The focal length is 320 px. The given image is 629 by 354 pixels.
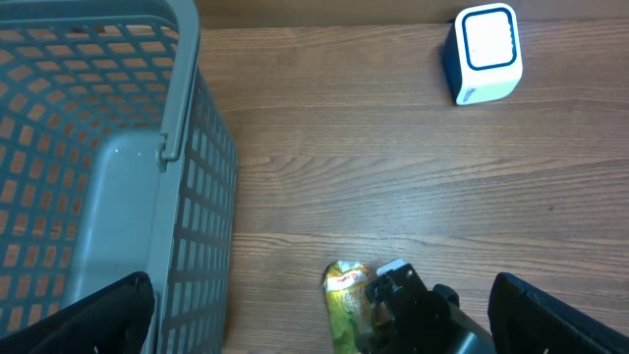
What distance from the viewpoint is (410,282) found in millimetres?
328

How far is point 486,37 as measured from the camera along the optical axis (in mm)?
465

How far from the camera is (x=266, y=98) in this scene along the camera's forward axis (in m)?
0.553

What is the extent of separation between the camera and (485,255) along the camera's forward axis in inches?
17.86

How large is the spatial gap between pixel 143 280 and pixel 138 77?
15.49 inches

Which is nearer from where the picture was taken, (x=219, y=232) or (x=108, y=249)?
(x=219, y=232)

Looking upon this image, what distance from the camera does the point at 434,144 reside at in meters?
0.507

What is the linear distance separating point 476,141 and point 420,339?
371mm

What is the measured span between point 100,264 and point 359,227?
1.297 ft

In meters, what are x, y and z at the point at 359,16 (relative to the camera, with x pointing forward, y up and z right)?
(0.566, 0.288, 0.075)

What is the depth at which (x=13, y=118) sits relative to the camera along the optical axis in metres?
0.366

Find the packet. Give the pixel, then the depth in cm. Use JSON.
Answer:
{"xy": [343, 294], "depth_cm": 41.8}

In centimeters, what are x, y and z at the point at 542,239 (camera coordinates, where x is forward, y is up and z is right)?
(45.4, -8.8, 32.3)

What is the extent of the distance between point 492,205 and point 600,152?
0.624ft

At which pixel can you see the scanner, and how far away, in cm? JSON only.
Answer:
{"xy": [484, 54], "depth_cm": 46.6}

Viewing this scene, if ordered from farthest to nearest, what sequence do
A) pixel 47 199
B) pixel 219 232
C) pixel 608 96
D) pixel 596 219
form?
1. pixel 608 96
2. pixel 596 219
3. pixel 47 199
4. pixel 219 232

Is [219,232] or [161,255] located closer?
[161,255]

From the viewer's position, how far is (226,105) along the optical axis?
21.86 inches

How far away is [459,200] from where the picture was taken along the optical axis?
0.479m
